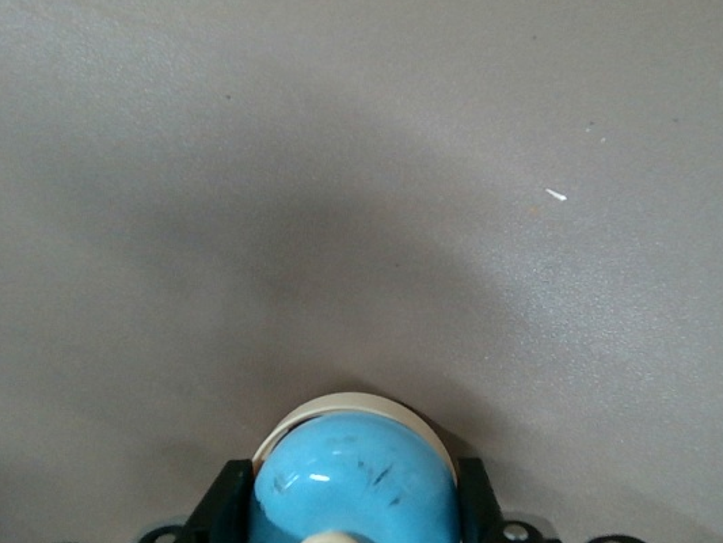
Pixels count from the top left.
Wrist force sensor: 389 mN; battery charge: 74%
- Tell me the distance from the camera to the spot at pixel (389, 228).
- about 15.9 centimeters
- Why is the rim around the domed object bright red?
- The rim around the domed object isn't red; it is cream.
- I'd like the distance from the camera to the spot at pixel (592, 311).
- about 15.3 centimeters
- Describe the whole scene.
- A plain greyish surface fills most of the view, with a soft shadow and a few small specks on it. At the bottom edge, a glossy blue dome with a pale rim sits between two black gripper parts.
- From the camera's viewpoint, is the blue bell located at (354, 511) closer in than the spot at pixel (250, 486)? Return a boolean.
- true
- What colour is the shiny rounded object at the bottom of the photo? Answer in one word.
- Blue
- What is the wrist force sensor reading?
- 389 mN
